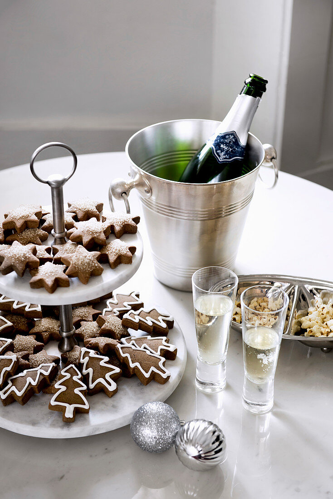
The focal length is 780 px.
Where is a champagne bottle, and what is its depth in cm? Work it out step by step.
Pixel: (227, 139)
Edges: (202, 183), (263, 79)
Size in pixels = sqrt((263 - 202)^2 + (183 - 79)^2) = 121 px
True size ≈ 18.5 cm
Distance = focal length * true size / size in pixels = 780 * 18.5 / 121 = 119.3 cm
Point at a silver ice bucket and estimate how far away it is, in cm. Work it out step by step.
Pixel: (188, 206)
Edges: (173, 120), (189, 290)
Size in pixels = sqrt((189 - 173)^2 + (290 - 120)^2) = 171 px
True size ≈ 24.3 cm
Distance = focal length * true size / size in pixels = 780 * 24.3 / 171 = 110.8 cm
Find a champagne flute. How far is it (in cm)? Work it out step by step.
Pixel: (213, 324)
Edges: (209, 392), (215, 267)
Size in pixels = sqrt((215 - 209)^2 + (392 - 267)^2) = 125 px
True size ≈ 15.0 cm
Distance = focal length * true size / size in pixels = 780 * 15.0 / 125 = 93.6 cm
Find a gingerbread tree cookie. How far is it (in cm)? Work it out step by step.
Pixel: (70, 394)
Edges: (69, 422), (71, 364)
Size in pixels = sqrt((71 - 69)^2 + (422 - 364)^2) = 58 px
True size ≈ 6.7 cm
Distance = focal length * true size / size in pixels = 780 * 6.7 / 58 = 90.1 cm
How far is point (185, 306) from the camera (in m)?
1.122
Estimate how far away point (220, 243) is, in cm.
111.3
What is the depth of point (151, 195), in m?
1.074
